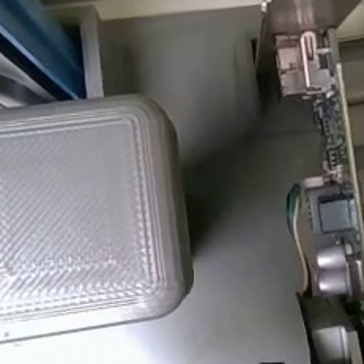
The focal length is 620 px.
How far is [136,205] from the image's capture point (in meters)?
0.08

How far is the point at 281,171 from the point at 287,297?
0.143 feet

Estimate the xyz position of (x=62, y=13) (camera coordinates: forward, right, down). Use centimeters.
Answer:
(20.4, -3.7, -5.3)

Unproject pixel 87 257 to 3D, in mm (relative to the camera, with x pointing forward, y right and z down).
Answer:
(81, -11, 9)

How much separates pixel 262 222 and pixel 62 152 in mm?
142

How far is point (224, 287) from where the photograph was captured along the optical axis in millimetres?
216

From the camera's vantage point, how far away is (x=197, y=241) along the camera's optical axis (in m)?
0.22

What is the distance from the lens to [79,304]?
0.08 meters

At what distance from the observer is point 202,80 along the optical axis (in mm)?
223

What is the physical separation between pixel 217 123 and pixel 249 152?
0.01m

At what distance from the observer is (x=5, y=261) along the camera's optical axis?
0.08 metres

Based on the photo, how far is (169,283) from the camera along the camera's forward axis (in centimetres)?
8.1

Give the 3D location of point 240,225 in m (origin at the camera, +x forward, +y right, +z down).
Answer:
(0.217, 0.021, 0.015)

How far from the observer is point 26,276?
82 mm

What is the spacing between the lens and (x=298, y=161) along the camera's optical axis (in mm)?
217

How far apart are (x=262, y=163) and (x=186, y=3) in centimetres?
6.6
